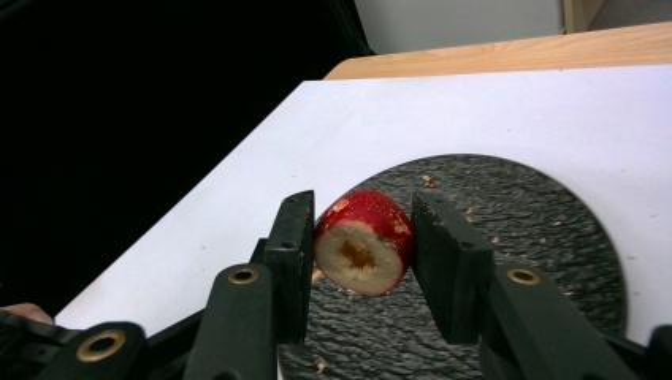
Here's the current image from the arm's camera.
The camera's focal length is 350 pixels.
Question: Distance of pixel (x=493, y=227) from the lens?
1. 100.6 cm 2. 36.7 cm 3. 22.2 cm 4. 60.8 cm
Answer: 3.

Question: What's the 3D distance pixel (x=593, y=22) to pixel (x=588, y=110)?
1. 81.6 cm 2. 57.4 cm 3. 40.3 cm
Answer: 1.

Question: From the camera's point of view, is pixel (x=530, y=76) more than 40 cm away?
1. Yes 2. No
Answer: 2.

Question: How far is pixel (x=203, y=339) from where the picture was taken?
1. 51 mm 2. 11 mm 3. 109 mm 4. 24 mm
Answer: 1.

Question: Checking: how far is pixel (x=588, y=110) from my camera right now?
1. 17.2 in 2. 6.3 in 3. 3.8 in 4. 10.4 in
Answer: 4.

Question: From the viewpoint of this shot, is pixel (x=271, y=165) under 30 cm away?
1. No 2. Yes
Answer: 1.

